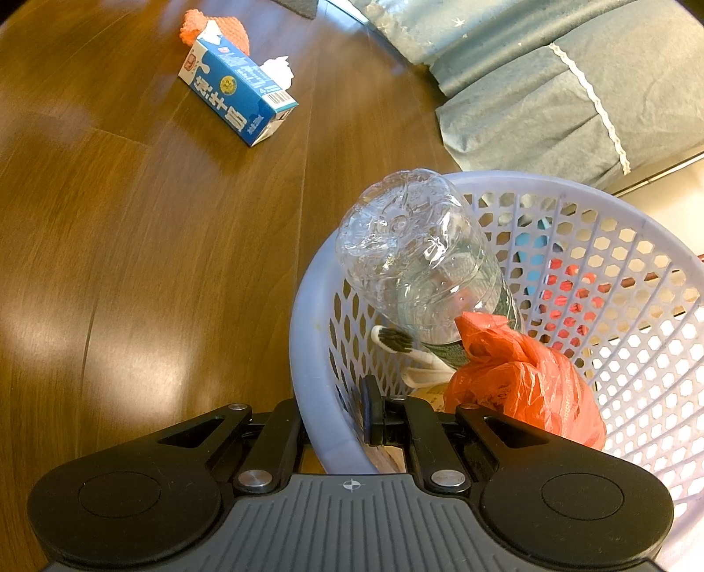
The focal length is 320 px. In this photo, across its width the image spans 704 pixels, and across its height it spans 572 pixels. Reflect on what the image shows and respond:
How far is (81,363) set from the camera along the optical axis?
14.3 cm

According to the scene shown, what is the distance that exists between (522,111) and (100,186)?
740 millimetres

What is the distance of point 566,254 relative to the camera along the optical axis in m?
0.196

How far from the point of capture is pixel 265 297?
0.798 feet

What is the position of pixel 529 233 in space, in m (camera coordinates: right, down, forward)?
(0.127, -0.050, 0.199)

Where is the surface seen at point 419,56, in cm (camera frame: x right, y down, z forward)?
(19.8, -66.1, 68.1)

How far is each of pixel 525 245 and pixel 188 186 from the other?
0.826 feet

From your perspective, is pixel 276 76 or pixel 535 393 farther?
pixel 276 76

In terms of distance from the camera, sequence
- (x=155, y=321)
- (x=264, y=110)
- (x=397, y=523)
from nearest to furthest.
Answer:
1. (x=397, y=523)
2. (x=155, y=321)
3. (x=264, y=110)

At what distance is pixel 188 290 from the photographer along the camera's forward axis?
0.203 meters

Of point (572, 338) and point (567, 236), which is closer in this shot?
point (567, 236)

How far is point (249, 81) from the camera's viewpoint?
0.233 m

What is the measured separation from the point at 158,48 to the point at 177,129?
0.137 metres

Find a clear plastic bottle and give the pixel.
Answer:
[414, 260]

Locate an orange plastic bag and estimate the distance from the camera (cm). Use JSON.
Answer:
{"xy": [524, 379], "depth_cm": 9.9}

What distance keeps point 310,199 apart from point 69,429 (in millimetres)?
276

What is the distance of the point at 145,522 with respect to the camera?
0.039 m

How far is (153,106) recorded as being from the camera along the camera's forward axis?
0.217 metres

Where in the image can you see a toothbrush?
(396, 341)

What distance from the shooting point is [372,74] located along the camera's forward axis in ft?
1.793
